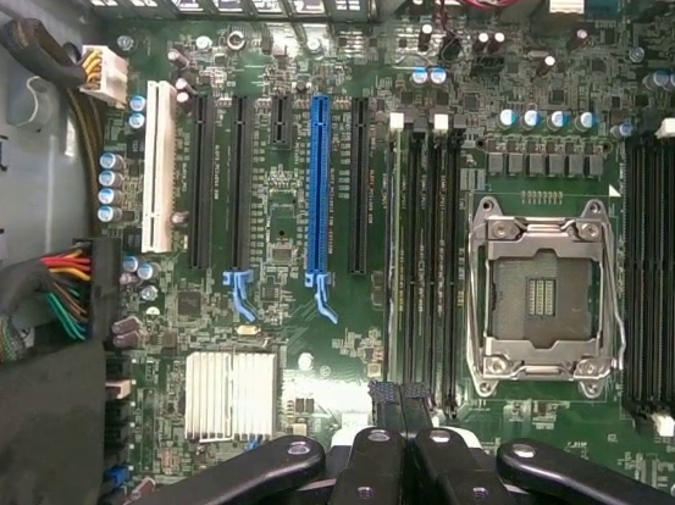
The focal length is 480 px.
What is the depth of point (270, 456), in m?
0.09
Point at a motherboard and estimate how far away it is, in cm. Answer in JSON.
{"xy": [398, 200], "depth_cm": 25.2}
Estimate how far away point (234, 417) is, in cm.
24.2
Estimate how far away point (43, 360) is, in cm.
18.7
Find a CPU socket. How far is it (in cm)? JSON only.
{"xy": [542, 316], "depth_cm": 25.0}
